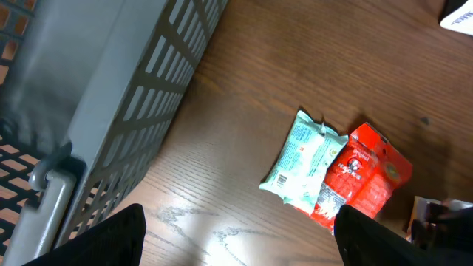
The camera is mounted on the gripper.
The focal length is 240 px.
(1) fingertips to the red packet under 15 cm?
Solution: no
